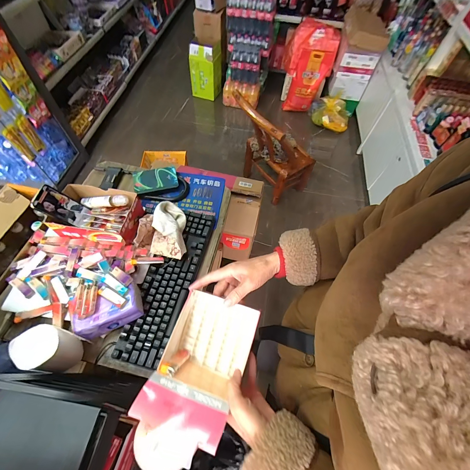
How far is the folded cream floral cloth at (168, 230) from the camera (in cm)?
67.4
